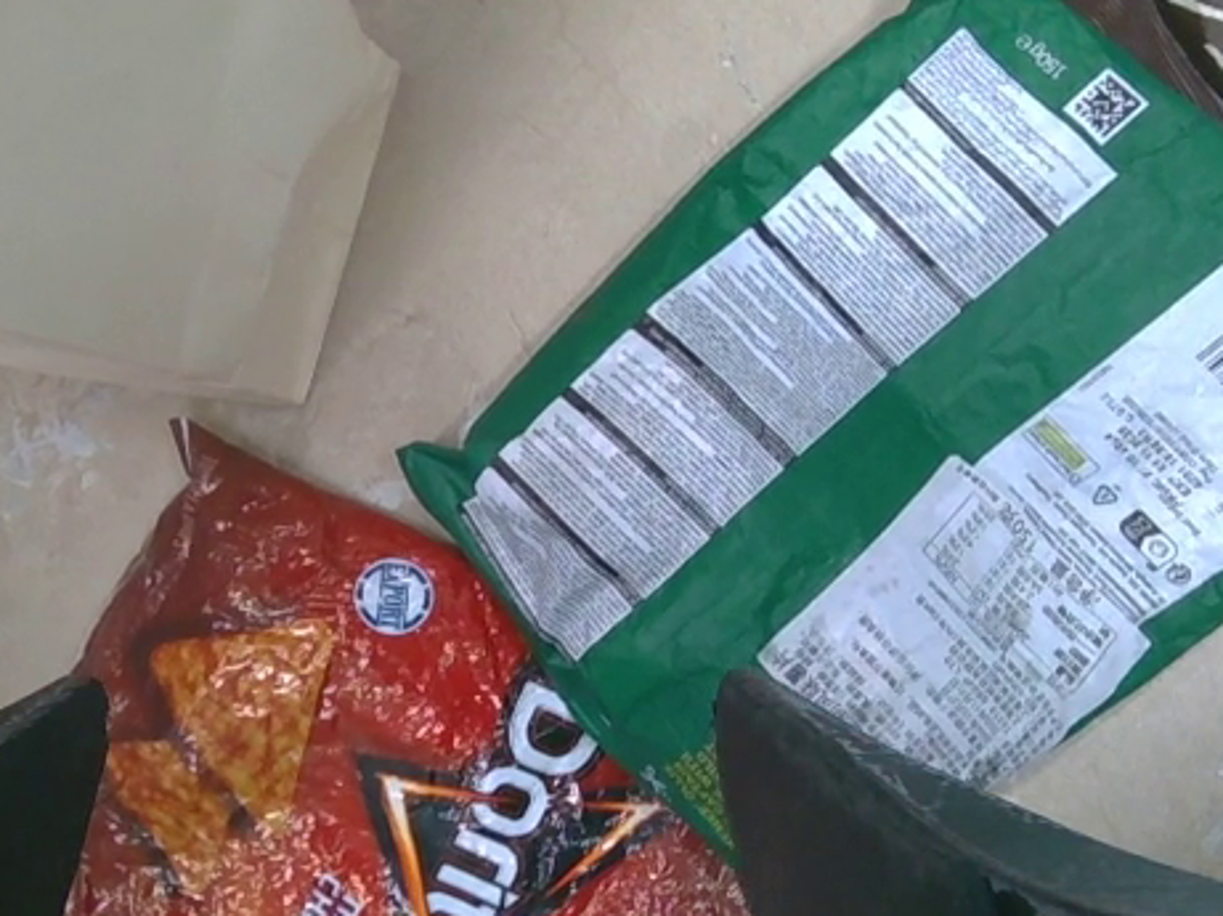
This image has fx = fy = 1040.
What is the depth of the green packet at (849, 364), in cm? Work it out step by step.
Physical span ≈ 19.3 cm
Edge pixels: (690, 193), (1144, 681)
Span in the image = √((1144 − 690)² + (681 − 193)²) = 667 px
Distance from the camera = focal length × physical span ÷ span in the image = 1040 × 19.3 ÷ 667 = 30.1 cm
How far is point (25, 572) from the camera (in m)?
0.366
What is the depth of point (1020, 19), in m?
0.287
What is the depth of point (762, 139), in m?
0.313
